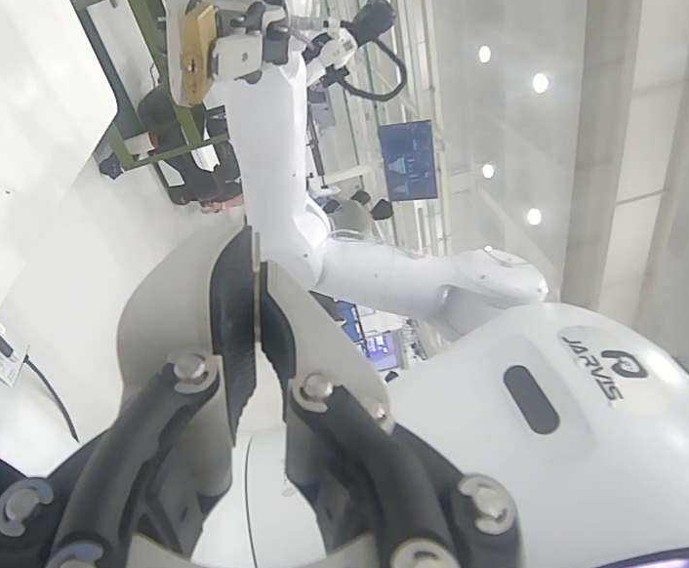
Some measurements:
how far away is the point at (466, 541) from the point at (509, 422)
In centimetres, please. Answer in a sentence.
It comes to 36.4 centimeters.

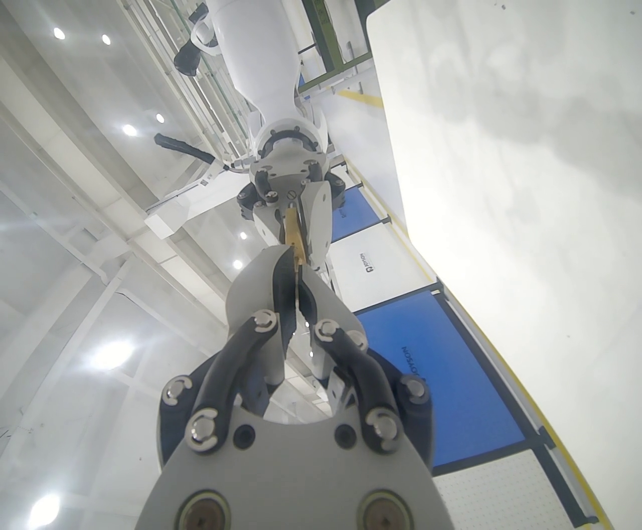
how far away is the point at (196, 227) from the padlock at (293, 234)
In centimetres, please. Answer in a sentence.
It comes to 496.0 centimeters.

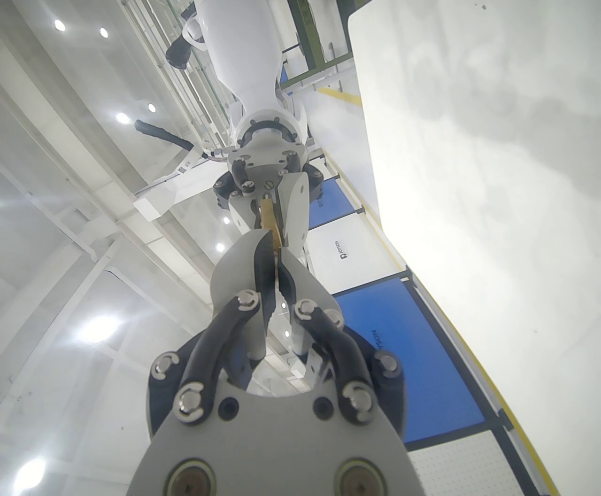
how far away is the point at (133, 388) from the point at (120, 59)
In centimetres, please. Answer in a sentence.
It comes to 515.6 centimeters.

